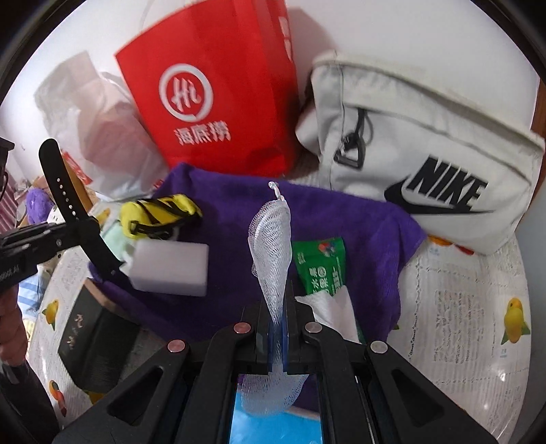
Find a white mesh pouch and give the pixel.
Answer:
[271,239]

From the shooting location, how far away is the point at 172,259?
0.186 meters

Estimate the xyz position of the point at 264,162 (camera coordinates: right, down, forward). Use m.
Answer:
(-0.017, -0.094, 0.275)

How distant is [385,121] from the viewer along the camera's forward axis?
0.525ft

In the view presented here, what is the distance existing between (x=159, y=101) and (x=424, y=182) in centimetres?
34.4

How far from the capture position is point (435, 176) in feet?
0.512

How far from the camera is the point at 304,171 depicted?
1.023 ft

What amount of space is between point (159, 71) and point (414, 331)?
16.37 inches

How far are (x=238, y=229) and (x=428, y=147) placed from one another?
9.07 inches

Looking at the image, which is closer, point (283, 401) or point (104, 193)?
point (283, 401)

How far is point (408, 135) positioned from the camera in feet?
0.503

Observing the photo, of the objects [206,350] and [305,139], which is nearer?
[206,350]

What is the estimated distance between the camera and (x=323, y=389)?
1.92 inches

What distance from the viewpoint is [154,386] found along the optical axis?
0.158ft

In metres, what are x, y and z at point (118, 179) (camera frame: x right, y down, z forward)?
(-0.290, -0.096, 0.295)

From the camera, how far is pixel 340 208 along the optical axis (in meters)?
0.225

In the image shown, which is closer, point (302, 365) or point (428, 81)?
point (302, 365)

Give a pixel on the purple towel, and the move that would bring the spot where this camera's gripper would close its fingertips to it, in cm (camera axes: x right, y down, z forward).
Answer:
[231, 205], offset (-6.3, -7.3, 14.9)

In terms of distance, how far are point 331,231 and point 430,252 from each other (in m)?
0.126
